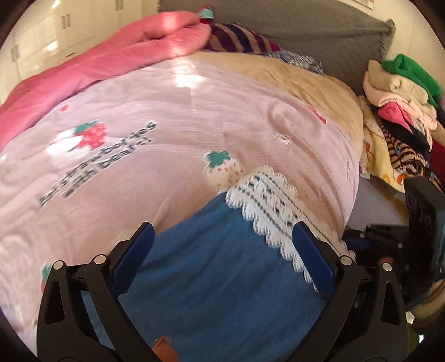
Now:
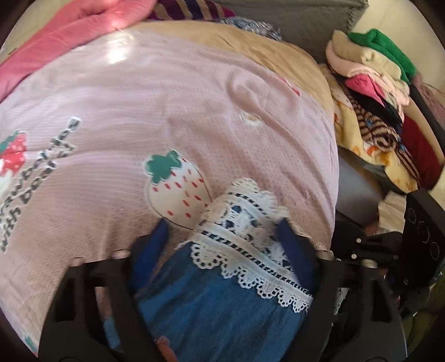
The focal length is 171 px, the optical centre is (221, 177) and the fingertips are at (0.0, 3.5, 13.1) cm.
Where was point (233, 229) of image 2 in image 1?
[253, 189]
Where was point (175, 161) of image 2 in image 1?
[226, 156]
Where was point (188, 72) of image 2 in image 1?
[239, 101]
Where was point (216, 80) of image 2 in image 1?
[260, 109]
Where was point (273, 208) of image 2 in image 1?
[284, 185]
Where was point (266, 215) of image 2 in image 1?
[277, 188]
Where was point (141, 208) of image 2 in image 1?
[199, 180]
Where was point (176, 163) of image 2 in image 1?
[226, 157]
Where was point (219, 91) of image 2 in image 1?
[261, 117]
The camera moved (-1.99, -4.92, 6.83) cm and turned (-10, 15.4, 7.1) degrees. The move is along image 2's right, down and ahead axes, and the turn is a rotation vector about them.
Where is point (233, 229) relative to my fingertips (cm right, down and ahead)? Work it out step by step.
Match in image 1: (253, 189)
Lens distortion: small
Without the rotation = (253, 189) rotated by (10, -15.4, -7.1) degrees = (206, 158)
Shift in y = 158 - 229 = -71 px
Pixels from centre = 158 - 177 = -19 px
Depth = (focal length × move down - pixels from centre × move ahead) / shift = (171 × (-4.92) - (-19) × 6.83) / (-71) = (-841.32 - (-129.77)) / (-71) = -711.55 / (-71) = 10.0 cm
Right of the camera ≈ 0.7 cm
Down from the camera ≈ 3.2 cm
Offset = (right, down, depth) - fingertips = (0.7, 3.2, 10.0) - (0.0, 3.5, 13.1) = (0.7, -0.3, -3.1) cm
Between the fingers? maybe
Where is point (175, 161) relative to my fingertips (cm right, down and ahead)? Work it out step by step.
Match in image 1: (226, 156)
Lens distortion: small
Without the rotation = (226, 156) rotated by (10, -15.4, -7.1) degrees = (174, 126)
Shift in y = 126 - 161 = -35 px
Pixels from centre = 126 - 177 = -51 px
Depth = (focal length × move down - pixels from centre × move ahead) / shift = (171 × (-4.92) - (-51) × 6.83) / (-35) = (-841.32 - (-348.33)) / (-35) = -492.99 / (-35) = 14.1 cm
Right of the camera ≈ -4.0 cm
Down from the camera ≈ -1.4 cm
Offset = (right, down, depth) - fingertips = (-4.0, -1.4, 14.1) - (0.0, 3.5, 13.1) = (-4.0, -4.9, 1.0) cm
Between the fingers? no
